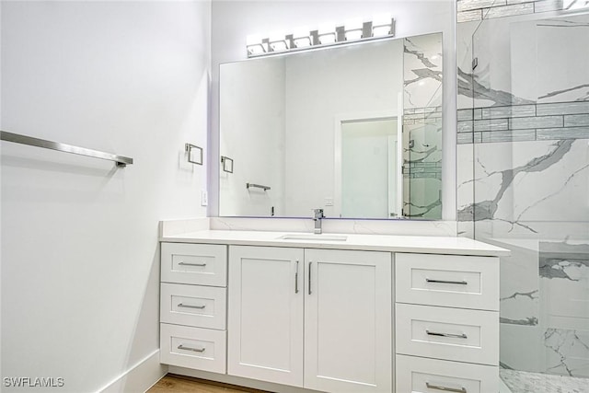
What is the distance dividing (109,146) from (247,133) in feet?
3.22

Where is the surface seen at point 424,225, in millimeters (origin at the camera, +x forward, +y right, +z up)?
(1857, 783, -172)

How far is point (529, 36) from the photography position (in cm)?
144

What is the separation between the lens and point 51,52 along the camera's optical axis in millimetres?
1089

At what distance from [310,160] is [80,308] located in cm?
143

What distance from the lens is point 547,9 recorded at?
4.40ft

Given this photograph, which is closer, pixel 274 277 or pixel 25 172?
pixel 25 172

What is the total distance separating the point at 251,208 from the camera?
2.15 meters

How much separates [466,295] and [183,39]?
2080mm

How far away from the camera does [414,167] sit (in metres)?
1.85

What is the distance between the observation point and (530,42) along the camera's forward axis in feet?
4.72

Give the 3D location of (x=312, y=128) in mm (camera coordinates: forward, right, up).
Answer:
(2043, 119, 451)

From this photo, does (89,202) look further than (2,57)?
Yes

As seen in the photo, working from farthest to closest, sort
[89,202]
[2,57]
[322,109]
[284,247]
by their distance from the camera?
[322,109] > [284,247] > [89,202] > [2,57]

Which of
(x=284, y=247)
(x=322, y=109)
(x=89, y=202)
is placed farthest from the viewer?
(x=322, y=109)

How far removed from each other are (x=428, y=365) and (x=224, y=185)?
5.29ft

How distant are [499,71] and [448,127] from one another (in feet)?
1.19

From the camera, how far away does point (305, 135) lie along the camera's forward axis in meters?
2.05

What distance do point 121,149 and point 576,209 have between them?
6.37ft

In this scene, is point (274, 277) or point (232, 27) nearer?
point (274, 277)

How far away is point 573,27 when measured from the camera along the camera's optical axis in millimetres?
1216

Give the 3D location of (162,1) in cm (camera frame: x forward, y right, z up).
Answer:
(171, -73, 108)

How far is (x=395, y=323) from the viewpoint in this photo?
137 centimetres
